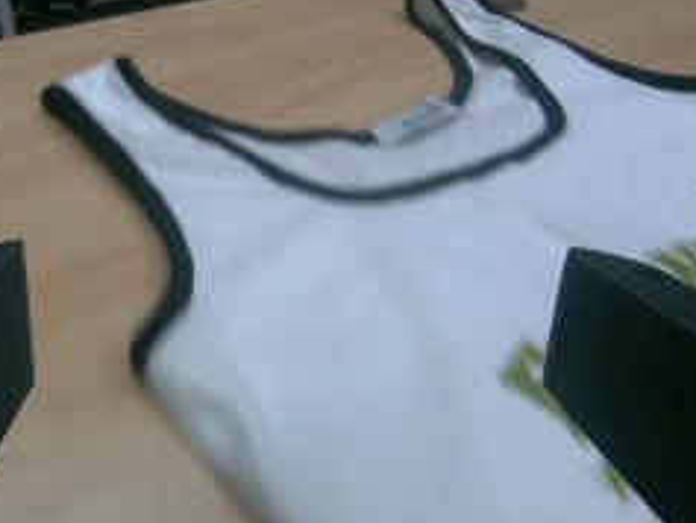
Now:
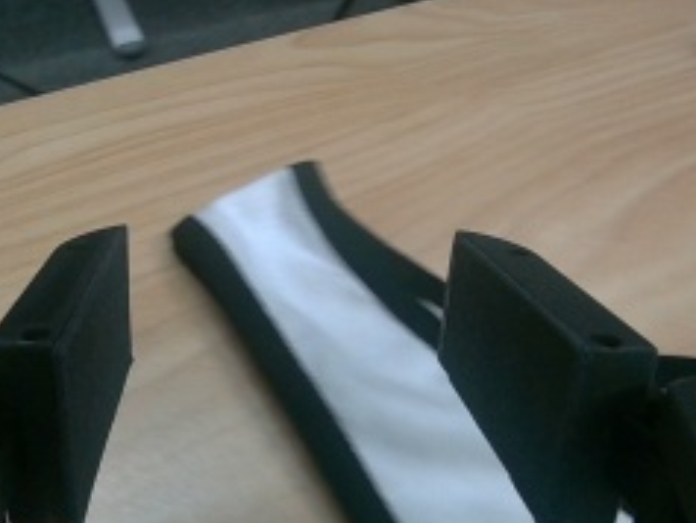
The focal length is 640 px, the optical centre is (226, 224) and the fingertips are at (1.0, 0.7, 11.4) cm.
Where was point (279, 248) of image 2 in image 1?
[108, 98]
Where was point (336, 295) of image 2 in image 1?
[139, 115]
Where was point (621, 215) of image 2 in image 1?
[320, 85]
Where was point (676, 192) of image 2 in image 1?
[355, 73]
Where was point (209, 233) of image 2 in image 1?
[64, 91]
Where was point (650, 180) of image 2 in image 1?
[341, 70]
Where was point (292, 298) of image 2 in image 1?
[116, 119]
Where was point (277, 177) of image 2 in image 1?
[107, 67]
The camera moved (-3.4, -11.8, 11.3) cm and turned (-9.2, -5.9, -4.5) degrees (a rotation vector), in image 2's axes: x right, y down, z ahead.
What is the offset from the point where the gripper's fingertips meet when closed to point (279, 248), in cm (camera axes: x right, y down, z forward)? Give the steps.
Match in image 1: (108, 98)
Lens distortion: small
Without the rotation = (108, 98) rotated by (9.2, 5.9, 4.5) degrees = (186, -18)
Shift in y = -18 − 248 = -266 px
Pixels from centre = -18 − 224 = -242 px
Depth = (focal length × move down − pixels from centre × move ahead) ÷ shift = (640 × (-11.8) − (-242) × 11.3) ÷ (-266) = (-7552 − (-2734.6)) ÷ (-266) = -4817.4 ÷ (-266) = 18.1 cm
Right of the camera = (x − centre x) × depth ÷ focal length = (279 − 226) × 18.1 ÷ 640 = 1.5 cm
Down from the camera = (y − centre y) × depth ÷ focal length = (248 − 224) × 18.1 ÷ 640 = 0.7 cm
From the fingertips = (right, down, depth) − fingertips = (1.5, 0.7, 18.1) − (1.0, 0.7, 11.4) = (0.5, 0.0, 6.7) cm
Between the fingers? no
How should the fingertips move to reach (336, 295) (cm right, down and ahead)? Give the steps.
Match in image 1: (139, 115)
Lens distortion: small
Without the rotation = (139, 115) rotated by (9.2, 5.9, 4.5) degrees = (216, 2)
Shift in y = 2 − 295 = -293 px
Pixels from centre = 2 − 224 = -222 px
Depth = (focal length × move down − pixels from centre × move ahead) ÷ shift = (640 × (-11.8) − (-222) × 11.3) ÷ (-293) = (-7552 − (-2508.6)) ÷ (-293) = -5043.4 ÷ (-293) = 17.2 cm
Right of the camera = (x − centre x) × depth ÷ focal length = (336 − 226) × 17.2 ÷ 640 = 3.0 cm
Down from the camera = (y − centre y) × depth ÷ focal length = (295 − 224) × 17.2 ÷ 640 = 1.9 cm
From the fingertips = (right, down, depth) − fingertips = (3.0, 1.9, 17.2) − (1.0, 0.7, 11.4) = (2.0, 1.2, 5.8) cm
Between the fingers? no
